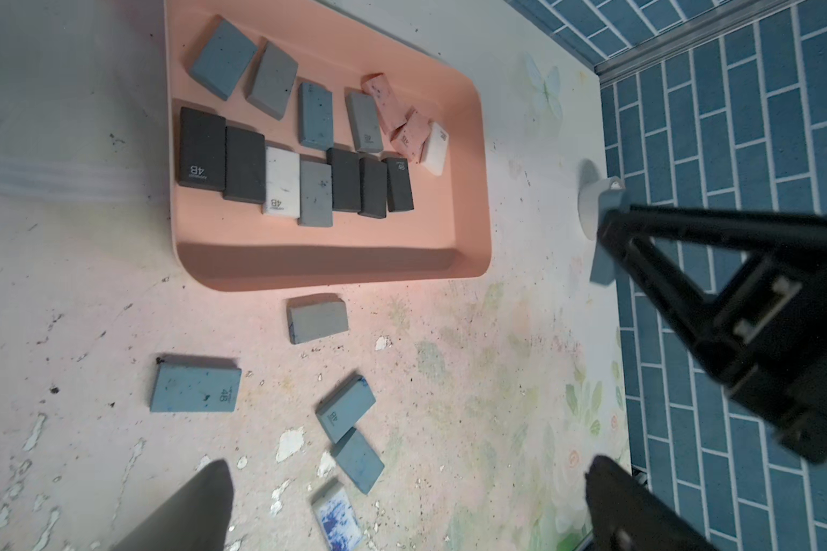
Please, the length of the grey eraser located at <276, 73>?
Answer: 4.6cm
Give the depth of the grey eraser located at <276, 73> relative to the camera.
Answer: 25.8cm
